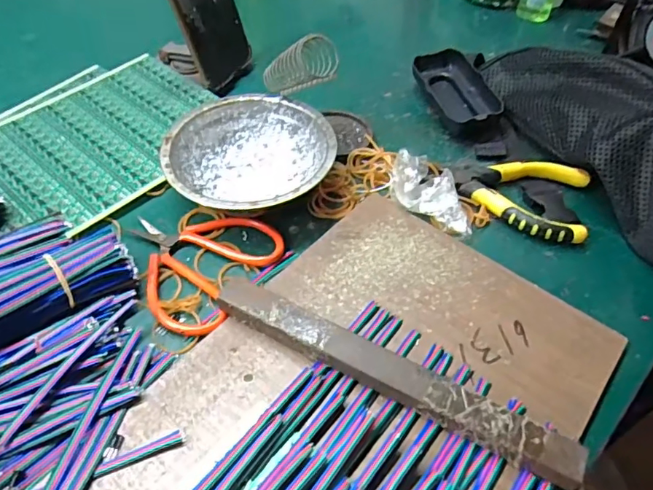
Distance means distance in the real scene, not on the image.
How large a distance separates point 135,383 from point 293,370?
3.54 inches

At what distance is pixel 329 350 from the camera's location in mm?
283

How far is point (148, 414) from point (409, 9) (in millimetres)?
758

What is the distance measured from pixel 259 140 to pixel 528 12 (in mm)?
397

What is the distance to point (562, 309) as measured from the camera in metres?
0.326

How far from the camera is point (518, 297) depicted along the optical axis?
32.9 centimetres

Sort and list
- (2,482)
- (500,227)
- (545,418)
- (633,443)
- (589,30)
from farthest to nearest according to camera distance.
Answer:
1. (633,443)
2. (589,30)
3. (500,227)
4. (545,418)
5. (2,482)

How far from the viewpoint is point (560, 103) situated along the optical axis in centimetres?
41.3

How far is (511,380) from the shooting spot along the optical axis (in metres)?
0.294

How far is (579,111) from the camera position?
39.5 centimetres

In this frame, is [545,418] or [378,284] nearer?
[545,418]

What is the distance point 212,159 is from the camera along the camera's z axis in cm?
40.9

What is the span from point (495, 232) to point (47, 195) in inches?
13.58

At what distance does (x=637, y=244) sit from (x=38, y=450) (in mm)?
411

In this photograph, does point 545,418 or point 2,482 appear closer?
point 2,482

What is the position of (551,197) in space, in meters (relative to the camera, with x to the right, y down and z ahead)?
(0.177, -0.037, 0.388)

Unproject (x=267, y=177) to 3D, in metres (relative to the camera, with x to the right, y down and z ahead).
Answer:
(-0.048, -0.055, 0.402)

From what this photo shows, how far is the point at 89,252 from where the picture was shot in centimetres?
30.9

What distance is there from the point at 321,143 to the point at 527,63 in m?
0.210

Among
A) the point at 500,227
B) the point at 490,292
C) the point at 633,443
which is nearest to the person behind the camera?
the point at 490,292

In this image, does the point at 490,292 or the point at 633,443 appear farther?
the point at 633,443

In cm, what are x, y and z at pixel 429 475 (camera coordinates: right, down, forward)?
(5.3, 11.8, 25.3)

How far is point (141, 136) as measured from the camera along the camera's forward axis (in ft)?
1.390
